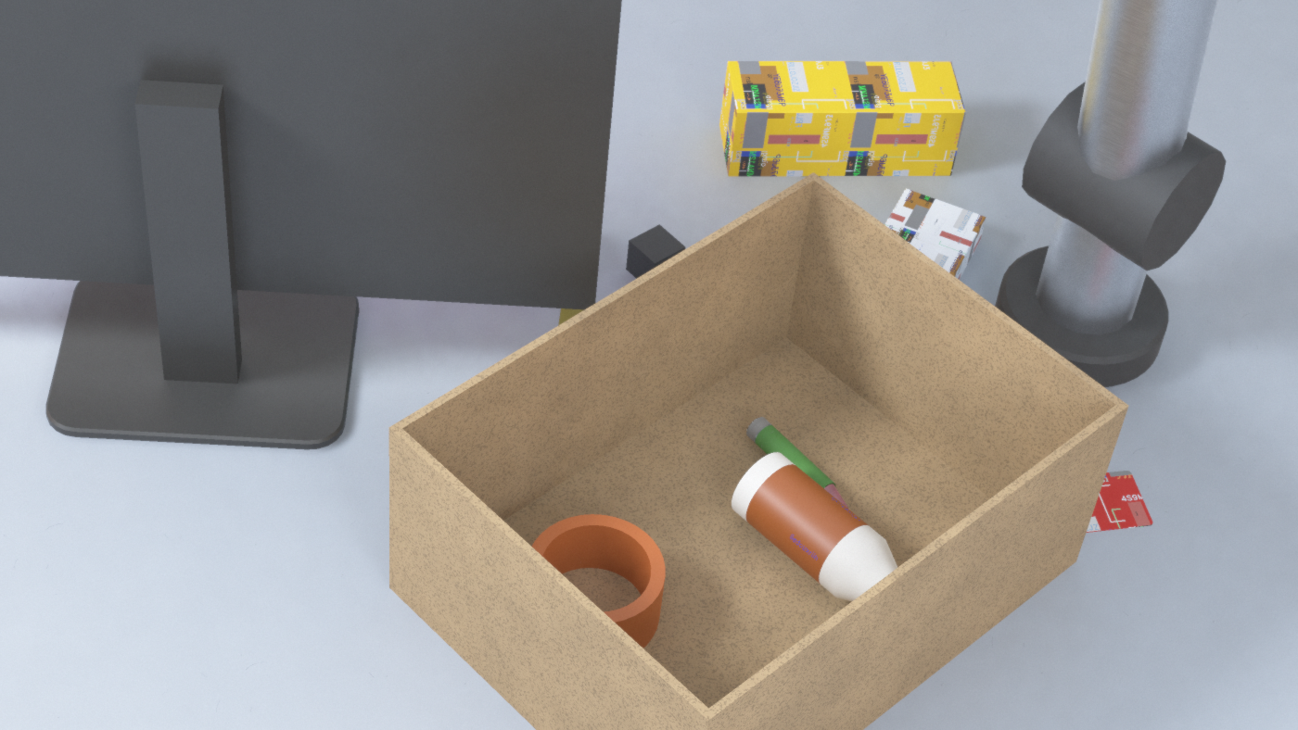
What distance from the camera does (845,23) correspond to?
2.13 meters

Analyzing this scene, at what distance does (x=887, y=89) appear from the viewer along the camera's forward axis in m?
1.96

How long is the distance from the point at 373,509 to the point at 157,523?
0.15 metres

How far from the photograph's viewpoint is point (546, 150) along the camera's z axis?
1623 mm

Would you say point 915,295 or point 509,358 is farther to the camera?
point 915,295

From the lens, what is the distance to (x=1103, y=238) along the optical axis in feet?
5.72

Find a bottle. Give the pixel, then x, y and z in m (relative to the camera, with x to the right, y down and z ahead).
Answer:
(812, 527), at (0.115, 0.115, 1.650)

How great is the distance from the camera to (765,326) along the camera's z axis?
1810 mm

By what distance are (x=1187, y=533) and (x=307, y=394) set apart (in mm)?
664

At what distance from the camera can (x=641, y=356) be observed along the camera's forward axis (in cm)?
169.7

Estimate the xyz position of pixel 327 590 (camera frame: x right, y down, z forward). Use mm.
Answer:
(-225, 158, 1644)

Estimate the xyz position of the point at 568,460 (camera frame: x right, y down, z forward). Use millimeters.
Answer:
(-59, 70, 1713)

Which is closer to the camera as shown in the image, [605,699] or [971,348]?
[605,699]

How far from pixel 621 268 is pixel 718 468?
0.733 ft

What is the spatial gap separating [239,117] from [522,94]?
0.20 meters

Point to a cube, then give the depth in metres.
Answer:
[651, 250], 1.860 metres

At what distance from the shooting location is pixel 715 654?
5.344 feet

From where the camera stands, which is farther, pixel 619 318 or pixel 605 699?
pixel 619 318

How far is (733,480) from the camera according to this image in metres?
1.74
